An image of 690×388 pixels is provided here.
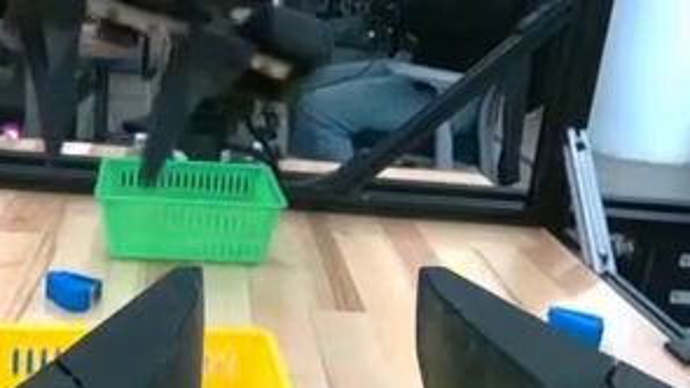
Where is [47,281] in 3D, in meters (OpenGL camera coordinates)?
(-0.209, -0.062, -0.514)

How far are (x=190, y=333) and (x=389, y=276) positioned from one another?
0.572 metres

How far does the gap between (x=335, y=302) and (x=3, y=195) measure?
349mm

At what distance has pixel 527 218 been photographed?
0.824m

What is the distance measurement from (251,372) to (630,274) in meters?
0.573

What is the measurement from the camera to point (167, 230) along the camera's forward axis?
600 millimetres

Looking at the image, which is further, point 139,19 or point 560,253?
point 560,253

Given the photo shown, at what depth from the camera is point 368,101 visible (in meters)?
2.189

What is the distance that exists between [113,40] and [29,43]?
0.039 metres

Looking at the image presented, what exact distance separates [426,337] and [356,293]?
513 millimetres

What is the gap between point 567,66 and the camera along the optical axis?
0.777m

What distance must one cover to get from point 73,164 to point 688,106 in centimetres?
362.8

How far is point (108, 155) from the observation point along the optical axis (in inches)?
33.18

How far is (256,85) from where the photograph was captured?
0.378 metres

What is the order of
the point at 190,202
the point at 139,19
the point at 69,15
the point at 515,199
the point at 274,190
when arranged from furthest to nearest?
the point at 515,199
the point at 274,190
the point at 190,202
the point at 139,19
the point at 69,15

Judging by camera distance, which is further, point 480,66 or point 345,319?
point 480,66

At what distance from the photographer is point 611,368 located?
78 mm

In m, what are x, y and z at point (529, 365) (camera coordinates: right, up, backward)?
(0.018, -0.017, -0.078)

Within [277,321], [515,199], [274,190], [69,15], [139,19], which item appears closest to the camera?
[69,15]

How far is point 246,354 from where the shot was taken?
0.405 meters

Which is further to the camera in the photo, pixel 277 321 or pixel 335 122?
pixel 335 122

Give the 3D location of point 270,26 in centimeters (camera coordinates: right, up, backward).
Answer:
(-3.6, 7.9, -35.2)

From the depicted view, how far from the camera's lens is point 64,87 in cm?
31.1
